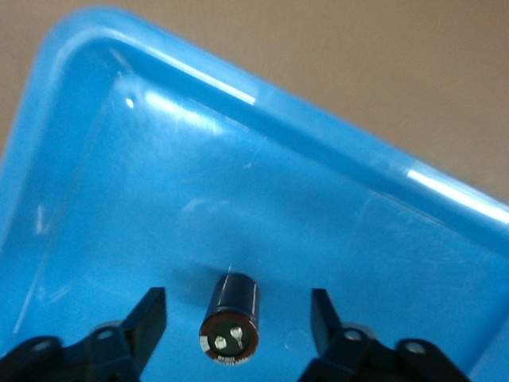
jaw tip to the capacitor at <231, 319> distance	0.007 meters
